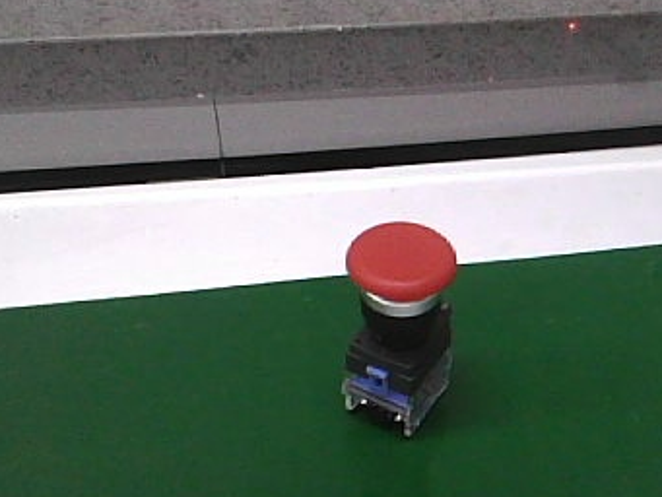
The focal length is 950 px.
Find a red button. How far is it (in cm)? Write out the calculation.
Position in the image: (400, 261)
Endpoints: (346, 262), (455, 262)
Apparent span = 455 − 346 = 109 px
Actual span ≈ 3.5 cm
Depth = focal length × actual span / apparent span = 950 × 3.5 / 109 = 30.5 cm
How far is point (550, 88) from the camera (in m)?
0.579
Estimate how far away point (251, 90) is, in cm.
54.4
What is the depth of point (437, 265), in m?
0.309
